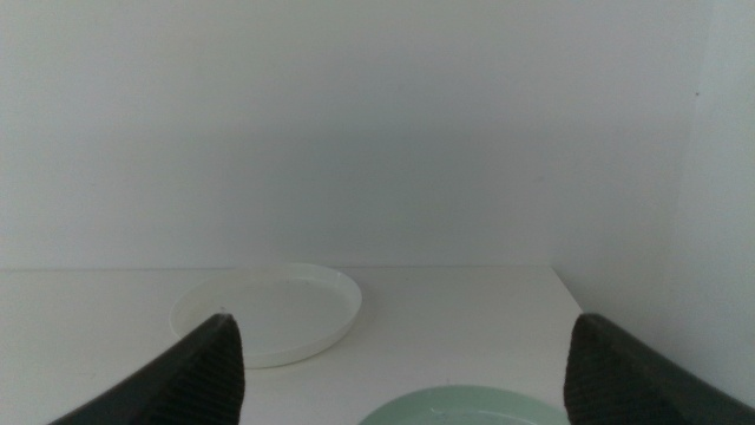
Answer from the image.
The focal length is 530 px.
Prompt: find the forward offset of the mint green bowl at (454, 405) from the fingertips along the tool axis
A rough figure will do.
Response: About 0.24 m

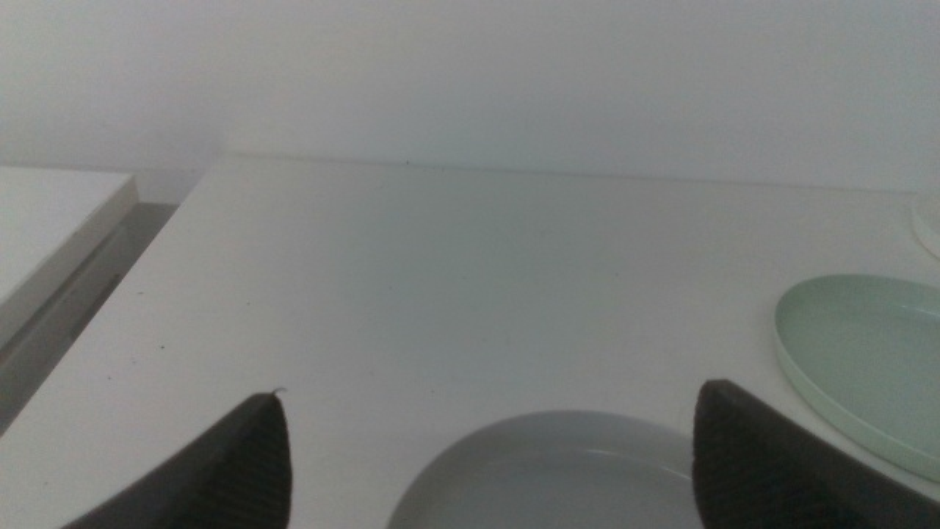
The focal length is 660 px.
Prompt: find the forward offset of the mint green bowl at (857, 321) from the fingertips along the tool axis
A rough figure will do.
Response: About 0.31 m

